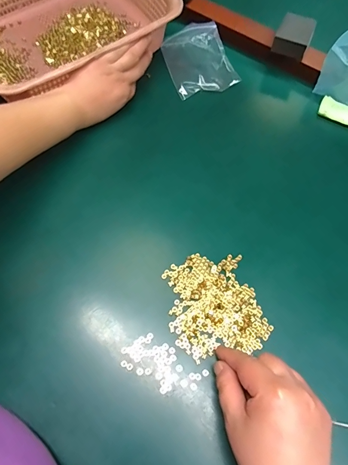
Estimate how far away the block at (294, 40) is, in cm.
51.9
